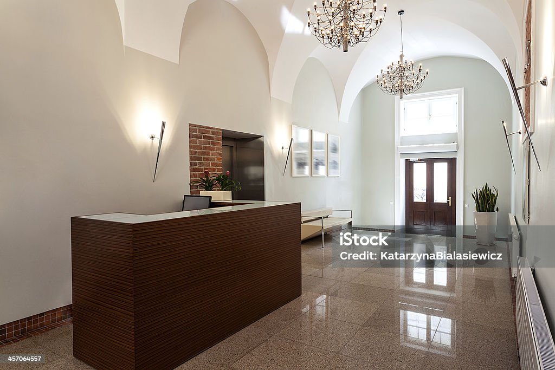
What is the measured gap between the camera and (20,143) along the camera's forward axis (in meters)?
3.08

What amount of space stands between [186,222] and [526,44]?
3.83m

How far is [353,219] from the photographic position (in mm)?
10359

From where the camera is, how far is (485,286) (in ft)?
14.0

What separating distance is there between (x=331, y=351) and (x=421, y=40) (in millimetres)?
7856

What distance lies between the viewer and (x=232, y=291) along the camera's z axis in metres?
3.02

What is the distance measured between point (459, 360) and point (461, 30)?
6847 mm

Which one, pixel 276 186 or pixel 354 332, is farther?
pixel 276 186

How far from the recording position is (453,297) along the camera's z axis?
3.85 metres

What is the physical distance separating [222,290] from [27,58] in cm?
274

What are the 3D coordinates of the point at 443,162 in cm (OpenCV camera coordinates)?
(468, -64, 967)

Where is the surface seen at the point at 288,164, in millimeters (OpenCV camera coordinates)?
(222, -432, 7207)

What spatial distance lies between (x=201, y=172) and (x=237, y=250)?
2.31 m

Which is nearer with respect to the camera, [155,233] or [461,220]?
[155,233]

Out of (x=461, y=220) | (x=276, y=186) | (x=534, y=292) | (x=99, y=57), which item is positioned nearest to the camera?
(x=534, y=292)

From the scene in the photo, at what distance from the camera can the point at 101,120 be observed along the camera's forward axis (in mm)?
3760

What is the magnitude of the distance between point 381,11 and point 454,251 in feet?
15.5

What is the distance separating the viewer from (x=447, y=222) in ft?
31.4

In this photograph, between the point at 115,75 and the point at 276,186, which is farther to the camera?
the point at 276,186

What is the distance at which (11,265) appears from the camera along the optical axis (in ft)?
9.95

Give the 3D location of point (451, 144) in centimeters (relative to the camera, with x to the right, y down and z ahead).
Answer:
(470, -110, 929)

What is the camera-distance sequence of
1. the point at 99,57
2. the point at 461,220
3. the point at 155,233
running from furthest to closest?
the point at 461,220
the point at 99,57
the point at 155,233

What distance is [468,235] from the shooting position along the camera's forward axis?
27.8ft
